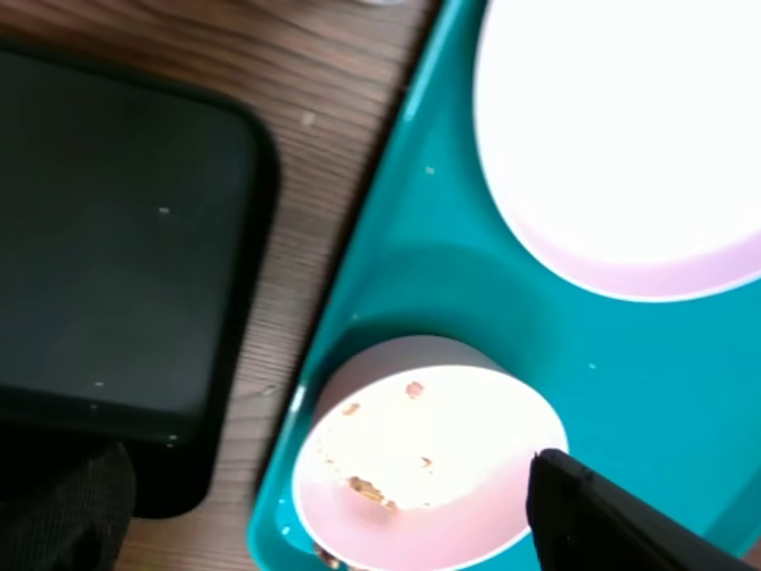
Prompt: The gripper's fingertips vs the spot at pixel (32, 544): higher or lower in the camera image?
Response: higher

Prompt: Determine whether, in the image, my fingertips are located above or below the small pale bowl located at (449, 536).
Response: above

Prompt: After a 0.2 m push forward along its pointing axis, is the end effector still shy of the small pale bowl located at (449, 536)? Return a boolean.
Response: false

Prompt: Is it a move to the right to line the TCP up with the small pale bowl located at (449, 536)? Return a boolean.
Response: true

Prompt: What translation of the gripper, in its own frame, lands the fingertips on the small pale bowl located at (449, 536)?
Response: right by 0.059 m, down by 0.151 m and forward by 0.103 m

